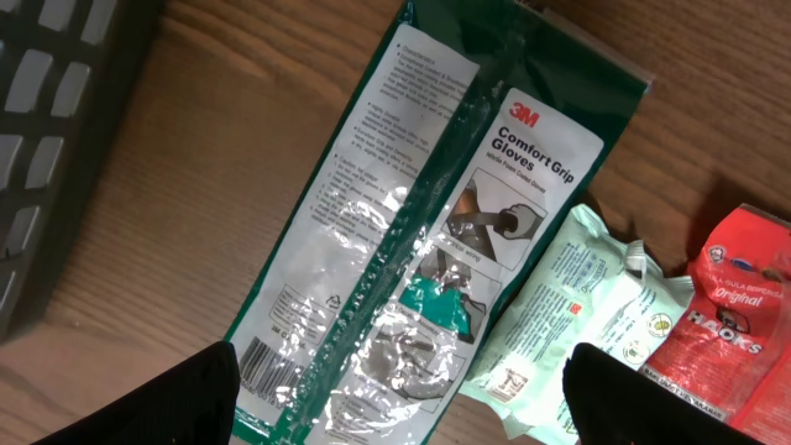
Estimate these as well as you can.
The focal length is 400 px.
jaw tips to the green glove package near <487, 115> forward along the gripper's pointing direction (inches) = 5.7
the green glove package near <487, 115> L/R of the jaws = right
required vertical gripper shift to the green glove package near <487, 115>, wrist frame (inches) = 1.2 up
